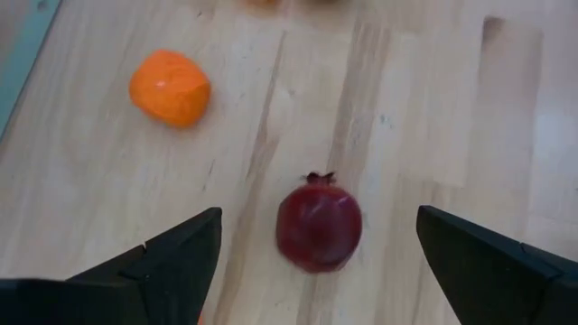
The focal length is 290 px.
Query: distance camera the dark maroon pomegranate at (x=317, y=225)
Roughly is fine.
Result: 139 millimetres.
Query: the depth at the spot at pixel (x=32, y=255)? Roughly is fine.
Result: 162 millimetres.
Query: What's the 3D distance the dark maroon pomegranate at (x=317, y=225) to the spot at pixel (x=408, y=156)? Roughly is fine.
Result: 90 millimetres.
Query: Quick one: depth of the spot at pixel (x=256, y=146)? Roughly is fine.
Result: 182 millimetres.
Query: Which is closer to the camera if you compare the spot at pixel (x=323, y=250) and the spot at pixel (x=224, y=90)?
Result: The spot at pixel (x=323, y=250).
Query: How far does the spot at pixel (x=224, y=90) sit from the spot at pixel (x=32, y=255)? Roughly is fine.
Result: 143 millimetres.
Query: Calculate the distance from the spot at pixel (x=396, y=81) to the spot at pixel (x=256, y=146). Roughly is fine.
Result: 105 millimetres.
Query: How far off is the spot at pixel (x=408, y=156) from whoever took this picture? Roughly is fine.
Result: 191 millimetres.
